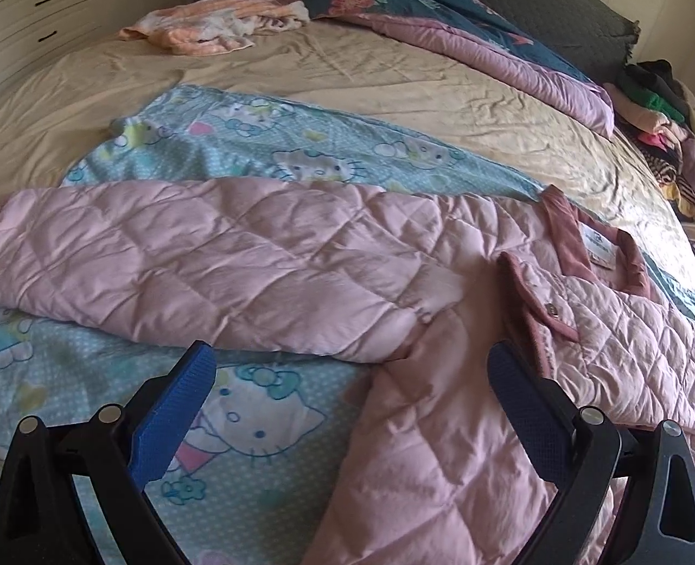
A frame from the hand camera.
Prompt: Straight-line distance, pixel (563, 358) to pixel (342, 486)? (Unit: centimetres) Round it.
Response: Around 20 centimetres.

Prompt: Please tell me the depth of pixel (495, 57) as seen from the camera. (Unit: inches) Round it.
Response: Maybe 32 inches.

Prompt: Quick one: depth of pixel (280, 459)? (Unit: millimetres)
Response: Approximately 195 millimetres.

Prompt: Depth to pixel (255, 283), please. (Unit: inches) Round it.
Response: Estimated at 9 inches.

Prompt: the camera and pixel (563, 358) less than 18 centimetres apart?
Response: Nope

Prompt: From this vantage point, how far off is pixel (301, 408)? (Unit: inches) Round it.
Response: About 9 inches.

